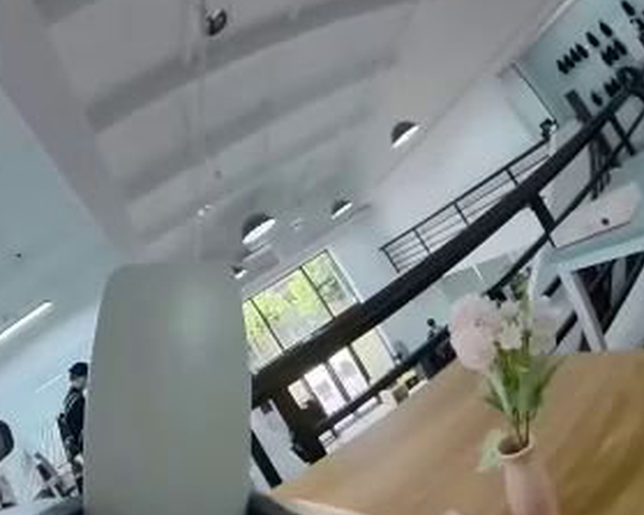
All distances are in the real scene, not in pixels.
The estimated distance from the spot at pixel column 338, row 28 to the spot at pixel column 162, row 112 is 264 cm.
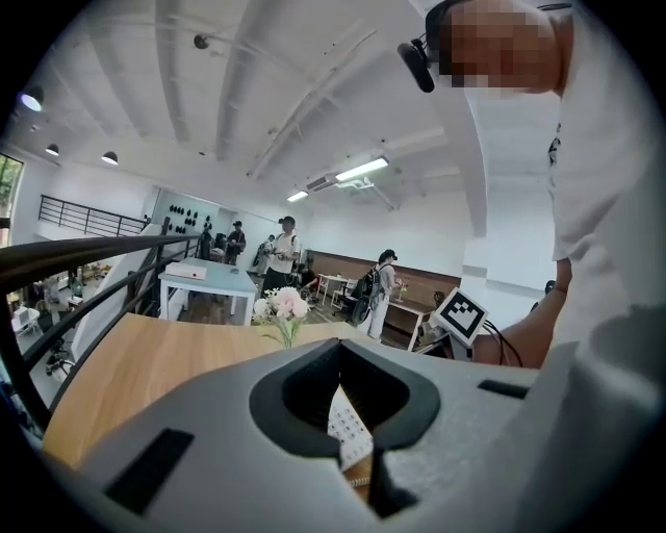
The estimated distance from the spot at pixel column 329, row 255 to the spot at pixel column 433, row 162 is 382 cm.
